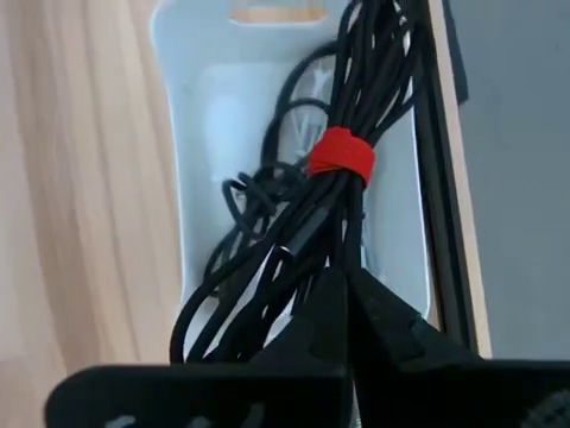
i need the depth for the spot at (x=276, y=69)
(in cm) 29 centimeters
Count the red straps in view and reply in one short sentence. There is one red strap in view.
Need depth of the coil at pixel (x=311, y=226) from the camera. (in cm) 12 centimeters
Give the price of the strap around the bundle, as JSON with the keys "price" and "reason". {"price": null, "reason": "The photo doesn't show what the strap cost, so I can't tell."}
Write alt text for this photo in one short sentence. A bundle of black cables held by a red strap lies in a white tray on a wooden surface, with a dark gripper in the foreground.
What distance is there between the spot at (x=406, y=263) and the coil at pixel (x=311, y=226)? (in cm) 17 centimeters
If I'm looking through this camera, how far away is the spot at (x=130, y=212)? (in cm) 28 centimeters
